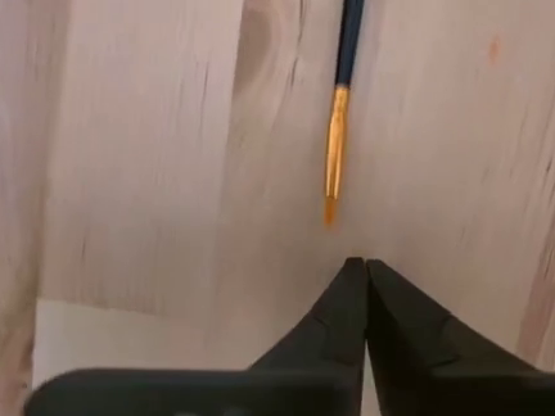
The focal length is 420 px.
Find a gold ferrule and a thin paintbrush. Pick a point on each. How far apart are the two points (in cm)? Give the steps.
Gold ferrule: pixel (335, 152), depth ~ 10.1 cm
Thin paintbrush: pixel (341, 102), depth ~ 9.9 cm
Difference across the image ~ 1.2 cm
Depth difference = 10.1 - 9.9 = 0.2 cm
Total distance = sqrt(difference across the image**2 + depth difference**2) = sqrt(1.2**2 + 0.2**2) = 1.2 cm
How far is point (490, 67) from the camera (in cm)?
9.9
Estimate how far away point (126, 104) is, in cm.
10.1
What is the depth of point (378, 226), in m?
0.105
